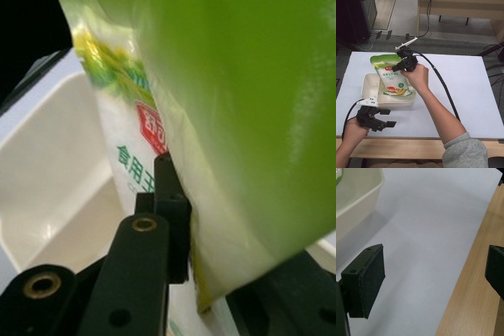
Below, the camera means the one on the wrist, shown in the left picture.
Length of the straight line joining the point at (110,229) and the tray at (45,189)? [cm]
6.4

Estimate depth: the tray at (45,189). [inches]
9.8

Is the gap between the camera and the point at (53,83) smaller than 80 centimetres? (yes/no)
yes

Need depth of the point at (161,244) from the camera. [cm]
6.5

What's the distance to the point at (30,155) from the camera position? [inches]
8.9

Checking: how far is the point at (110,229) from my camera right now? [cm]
23.9

